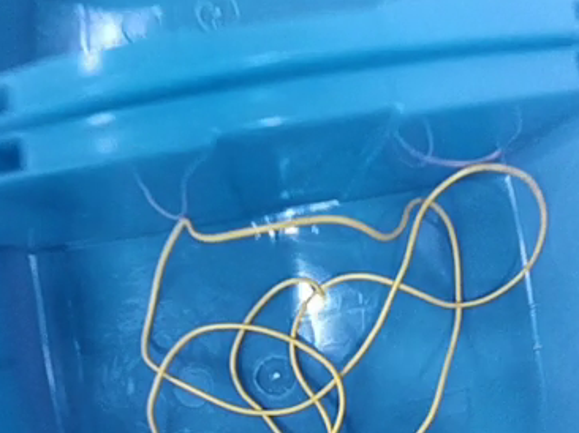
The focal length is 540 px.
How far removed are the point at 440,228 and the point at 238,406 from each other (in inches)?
4.22

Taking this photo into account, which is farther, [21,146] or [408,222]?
[408,222]

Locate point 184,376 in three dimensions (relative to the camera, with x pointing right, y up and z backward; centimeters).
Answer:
(-4.1, -6.3, -20.2)

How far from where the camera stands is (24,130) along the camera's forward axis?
101mm

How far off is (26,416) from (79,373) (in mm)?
32

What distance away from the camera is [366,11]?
101 millimetres

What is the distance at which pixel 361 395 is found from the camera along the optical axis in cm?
20.3

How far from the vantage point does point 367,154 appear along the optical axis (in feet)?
0.46

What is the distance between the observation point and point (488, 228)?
8.36 inches

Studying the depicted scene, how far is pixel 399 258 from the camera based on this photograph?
0.688ft

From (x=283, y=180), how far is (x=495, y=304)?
4.39 inches

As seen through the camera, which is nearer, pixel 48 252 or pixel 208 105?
pixel 208 105

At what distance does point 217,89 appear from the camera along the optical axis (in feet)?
0.34

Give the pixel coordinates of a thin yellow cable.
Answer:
(315, 345)

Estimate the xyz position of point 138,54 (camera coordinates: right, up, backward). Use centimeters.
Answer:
(-3.0, 3.2, -9.9)

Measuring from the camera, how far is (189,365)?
0.20 m

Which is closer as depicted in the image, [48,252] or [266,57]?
[266,57]

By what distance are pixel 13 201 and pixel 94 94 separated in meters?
0.04
